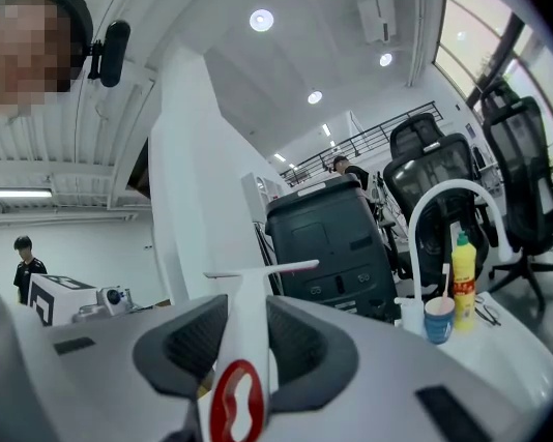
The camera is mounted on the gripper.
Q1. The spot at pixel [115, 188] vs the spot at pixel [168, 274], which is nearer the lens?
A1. The spot at pixel [168, 274] is nearer.

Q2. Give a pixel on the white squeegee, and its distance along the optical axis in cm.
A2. [245, 351], 8.7 cm

